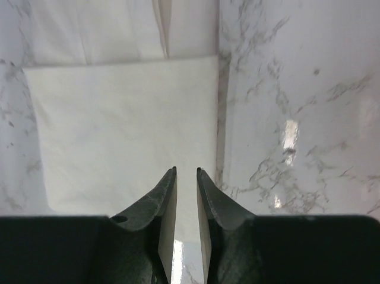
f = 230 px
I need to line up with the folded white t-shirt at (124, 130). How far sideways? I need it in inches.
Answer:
Left by 3.1in
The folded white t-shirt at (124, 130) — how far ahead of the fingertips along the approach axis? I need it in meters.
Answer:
About 0.124m
